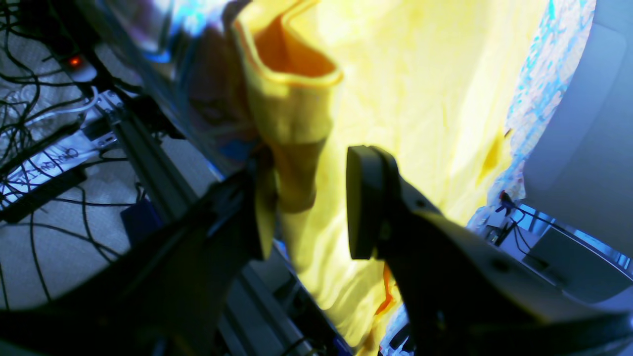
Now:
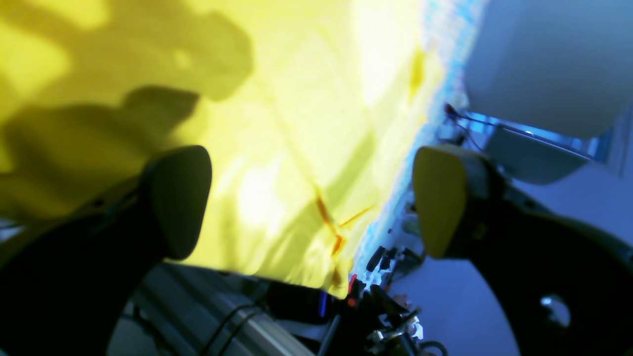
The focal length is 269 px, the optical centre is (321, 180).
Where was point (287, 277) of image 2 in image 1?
[340, 323]
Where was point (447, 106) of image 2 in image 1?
[503, 194]
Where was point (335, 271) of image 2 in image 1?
[370, 334]
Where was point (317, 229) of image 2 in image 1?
[375, 282]
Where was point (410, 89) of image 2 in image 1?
[481, 170]
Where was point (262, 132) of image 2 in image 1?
hidden
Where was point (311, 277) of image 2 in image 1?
[353, 332]
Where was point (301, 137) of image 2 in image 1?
hidden
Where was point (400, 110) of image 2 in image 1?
[469, 187]
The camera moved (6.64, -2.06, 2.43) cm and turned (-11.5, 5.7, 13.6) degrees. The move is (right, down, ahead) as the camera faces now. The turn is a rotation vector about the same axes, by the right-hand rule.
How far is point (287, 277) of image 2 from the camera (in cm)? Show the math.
In image 1: (340, 323)
Lens distortion: small
With the camera's turn undone = (340, 323) rotated by (11.5, -5.7, -13.6) degrees = (337, 255)
Shift in x = 337 − 287 = 50 px
Pixels from centre = 337 − 321 = 16 px
Depth = (focal length × move right − pixels from centre × move ahead) / shift = (269 × 6.64 − 16 × 2.43) / 50 = (1786.16 − 38.88) / 50 = 1747.28 / 50 = 34.9 cm
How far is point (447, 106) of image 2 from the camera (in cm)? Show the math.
In image 1: (503, 194)
Lens distortion: small
With the camera's turn undone = (503, 194) rotated by (11.5, -5.7, -13.6) degrees = (462, 102)
Shift in x = 462 − 447 = 15 px
Pixels from centre = 462 − 321 = 141 px
Depth = (focal length × move right − pixels from centre × move ahead) / shift = (269 × 6.64 − 141 × 2.43) / 15 = (1786.16 − 342.63) / 15 = 1443.53 / 15 = 96.2 cm
